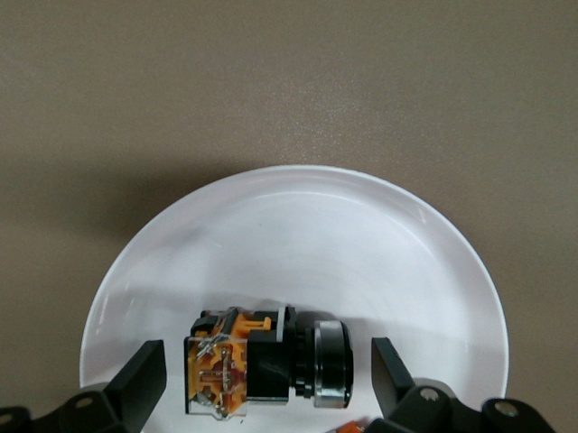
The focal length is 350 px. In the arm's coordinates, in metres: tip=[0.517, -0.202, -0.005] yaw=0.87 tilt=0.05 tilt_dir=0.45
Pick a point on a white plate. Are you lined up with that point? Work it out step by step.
White plate: at (298, 234)
Going straight down, the gripper lands at: (267, 344)
Error right in the image ~ 0.014 m
Error up in the image ~ 0.053 m
Image right, in the arm's axes = (cos(yaw), sin(yaw)) = (cos(0.87), sin(0.87)) = (0.645, 0.764)
Image up, in the arm's axes = (-sin(yaw), cos(yaw)) = (-0.764, 0.645)
Move = error right * image right + error up * image up = 0.014 * (0.645, 0.764) + 0.053 * (-0.764, 0.645) = (-0.031, 0.045) m
Goal = tip + move = (0.517, -0.202) + (-0.031, 0.045) = (0.486, -0.157) m
Length of the move = sqrt((-0.031)**2 + 0.045**2) = 0.055 m
Lined up (within 0.02 m)? 0.055 >= 0.02, so no
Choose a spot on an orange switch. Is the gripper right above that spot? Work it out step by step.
Orange switch: at (267, 363)
Going straight down, the gripper lands at: (267, 344)
Error right in the image ~ 0.000 m
Error up in the image ~ 0.005 m (measured parallel to the ground, though from here the point appears below the landing spot)
Image right, in the arm's axes = (cos(yaw), sin(yaw)) = (cos(0.87), sin(0.87)) = (0.645, 0.764)
Image up, in the arm's axes = (-sin(yaw), cos(yaw)) = (-0.764, 0.645)
Move = error right * image right + error up * image up = 0.000 * (0.645, 0.764) + 0.005 * (-0.764, 0.645) = (-0.004, 0.003) m
Goal = tip + move = (0.517, -0.202) + (-0.004, 0.003) = (0.513, -0.199) m
Length of the move = sqrt((-0.004)**2 + 0.003**2) = 0.005 m
Lined up (within 0.02 m)? 0.005 < 0.02, so yes
